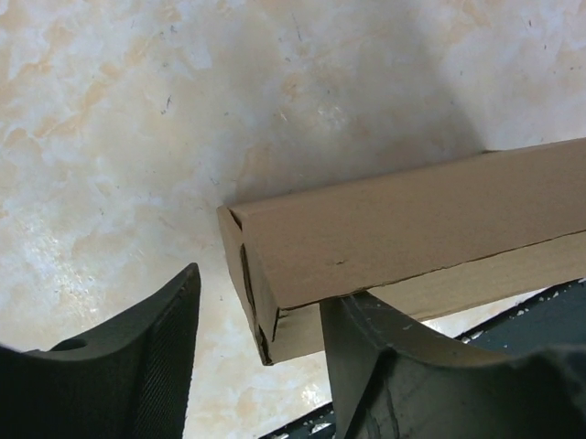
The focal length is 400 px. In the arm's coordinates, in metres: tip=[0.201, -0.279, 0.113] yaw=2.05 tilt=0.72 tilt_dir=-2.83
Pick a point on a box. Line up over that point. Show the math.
Box: at (453, 235)
Spot straight below the gripper: (261, 270)
Error right in the picture ~ 0.058 m
Error up in the picture ~ 0.017 m
Picture right, in the arm's axes = (cos(yaw), sin(yaw)) = (cos(2.05), sin(2.05)) = (-0.461, 0.887)
Picture up, in the arm's axes = (-sin(yaw), cos(yaw)) = (-0.887, -0.461)
Move = error right * picture right + error up * picture up = 0.058 * (-0.461, 0.887) + 0.017 * (-0.887, -0.461) = (-0.042, 0.044) m
Target = tip + move = (0.201, -0.279) + (-0.042, 0.044) = (0.159, -0.235) m
Distance to move = sqrt((-0.042)**2 + 0.044**2) = 0.061 m
Lined up before moving (within 0.02 m)? 0.061 >= 0.02, so no
